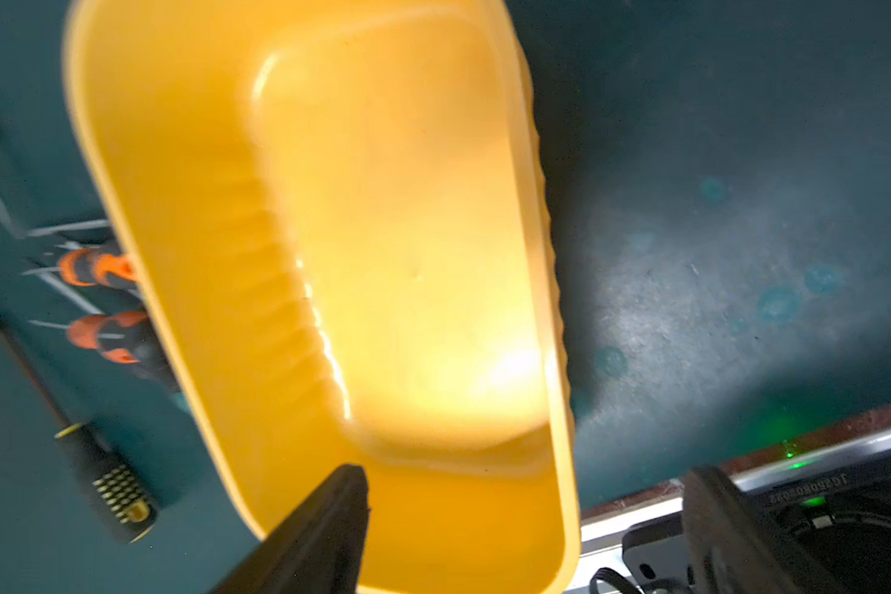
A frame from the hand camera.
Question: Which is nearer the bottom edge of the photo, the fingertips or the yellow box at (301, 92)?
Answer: the fingertips

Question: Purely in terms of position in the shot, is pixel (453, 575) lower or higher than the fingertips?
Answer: lower

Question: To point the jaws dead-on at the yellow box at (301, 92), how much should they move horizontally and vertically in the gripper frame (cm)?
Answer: left by 11 cm; up by 7 cm

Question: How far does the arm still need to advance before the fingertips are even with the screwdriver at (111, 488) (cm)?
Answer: approx. 15 cm

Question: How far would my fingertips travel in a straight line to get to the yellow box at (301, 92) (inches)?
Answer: approx. 8 in

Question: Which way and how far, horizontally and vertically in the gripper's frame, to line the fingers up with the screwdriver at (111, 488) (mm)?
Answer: left by 318 mm; down by 203 mm

